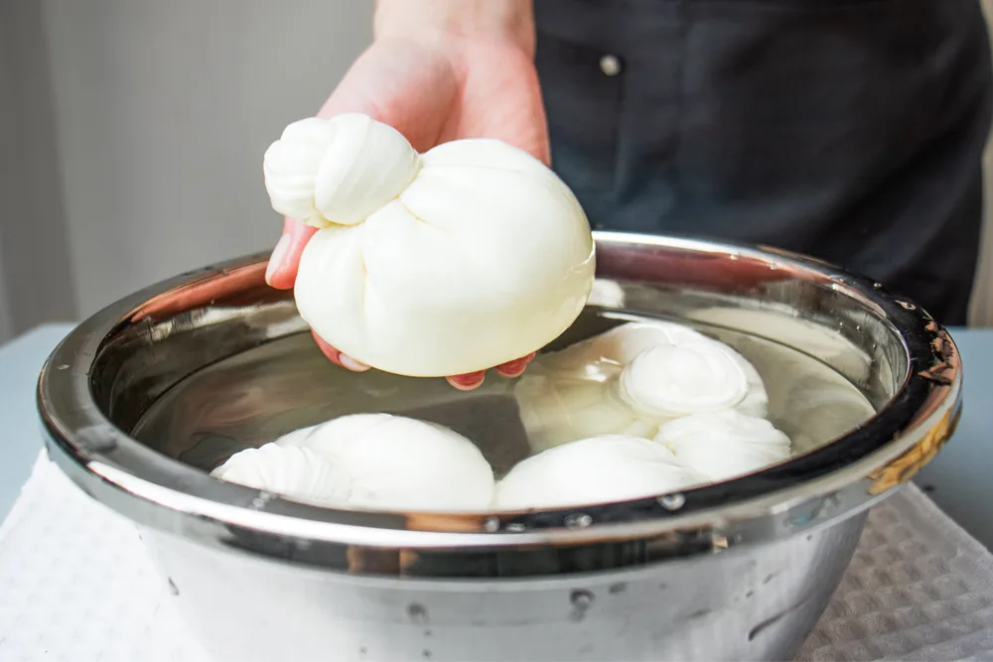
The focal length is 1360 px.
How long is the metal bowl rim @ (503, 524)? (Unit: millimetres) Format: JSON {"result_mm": 330}
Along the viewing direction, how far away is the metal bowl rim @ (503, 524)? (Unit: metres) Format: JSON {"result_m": 0.48}
